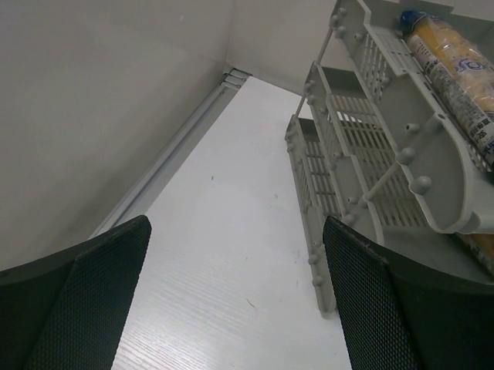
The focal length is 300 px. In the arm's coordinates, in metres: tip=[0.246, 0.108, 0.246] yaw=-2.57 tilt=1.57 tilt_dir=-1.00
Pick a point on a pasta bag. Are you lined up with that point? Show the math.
Pasta bag: pixel (455, 69)
Where the gripper would land, going straight down: (200, 337)
Error right in the image ≈ 0.140 m
Error up in the image ≈ 0.111 m
Image right, in the arm's axes = (cos(yaw), sin(yaw)) = (cos(-2.57), sin(-2.57)) = (-0.841, -0.541)
Image up, in the arm's axes = (-sin(yaw), cos(yaw)) = (0.541, -0.841)
Move = error right * image right + error up * image up = 0.140 * (-0.841, -0.541) + 0.111 * (0.541, -0.841) = (-0.058, -0.169) m
Target = tip + move = (0.246, 0.108) + (-0.058, -0.169) = (0.188, -0.061) m
Length of the move = sqrt((-0.058)^2 + (-0.169)^2) = 0.179 m
Lined up (within 0.02 m)? 0.179 >= 0.02, so no
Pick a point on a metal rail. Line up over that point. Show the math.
Metal rail: pixel (170, 165)
Where the gripper would land, going straight down: (200, 337)
Error right in the image ≈ -0.072 m
Error up in the image ≈ 0.250 m
Image right, in the arm's axes = (cos(yaw), sin(yaw)) = (cos(-2.57), sin(-2.57)) = (-0.841, -0.541)
Image up, in the arm's axes = (-sin(yaw), cos(yaw)) = (0.541, -0.841)
Move = error right * image right + error up * image up = -0.072 * (-0.841, -0.541) + 0.250 * (0.541, -0.841) = (0.196, -0.171) m
Target = tip + move = (0.246, 0.108) + (0.196, -0.171) = (0.442, -0.063) m
Length of the move = sqrt(0.196^2 + (-0.171)^2) = 0.260 m
Lined up before the move (within 0.02 m)? 0.260 >= 0.02, so no
